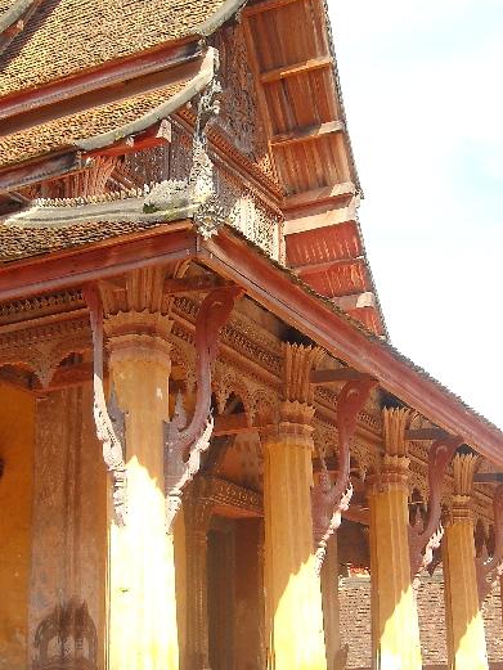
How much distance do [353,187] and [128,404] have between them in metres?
8.15

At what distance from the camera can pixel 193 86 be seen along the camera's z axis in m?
11.7

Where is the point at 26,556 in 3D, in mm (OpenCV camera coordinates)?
(-1979, 1946, 11116)

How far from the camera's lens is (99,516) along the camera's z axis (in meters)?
10.8

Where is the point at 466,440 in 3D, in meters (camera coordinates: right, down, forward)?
(2.21, 1.09, 12.93)

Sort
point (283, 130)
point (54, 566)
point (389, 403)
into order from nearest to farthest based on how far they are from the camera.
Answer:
point (54, 566), point (389, 403), point (283, 130)

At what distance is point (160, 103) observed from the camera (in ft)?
38.7

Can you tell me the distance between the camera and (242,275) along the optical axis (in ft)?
27.8

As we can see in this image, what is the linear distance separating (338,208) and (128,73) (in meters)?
4.21

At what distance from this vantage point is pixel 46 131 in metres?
12.6

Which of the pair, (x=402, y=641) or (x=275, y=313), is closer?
(x=275, y=313)

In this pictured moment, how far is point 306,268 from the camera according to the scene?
16509mm

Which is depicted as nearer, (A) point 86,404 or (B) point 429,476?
(A) point 86,404

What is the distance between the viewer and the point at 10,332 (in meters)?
9.47

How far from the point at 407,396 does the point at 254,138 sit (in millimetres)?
5033

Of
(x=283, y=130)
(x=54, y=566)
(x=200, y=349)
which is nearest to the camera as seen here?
(x=200, y=349)

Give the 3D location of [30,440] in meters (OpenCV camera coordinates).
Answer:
(-2.01, 0.96, 11.50)

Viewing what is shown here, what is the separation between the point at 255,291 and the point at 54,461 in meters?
3.34

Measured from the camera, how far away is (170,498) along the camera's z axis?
8.47m

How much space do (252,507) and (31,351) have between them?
206 inches

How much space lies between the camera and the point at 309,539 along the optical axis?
1064 cm

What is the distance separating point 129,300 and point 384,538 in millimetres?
5229

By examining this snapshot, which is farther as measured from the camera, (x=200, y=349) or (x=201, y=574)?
(x=201, y=574)
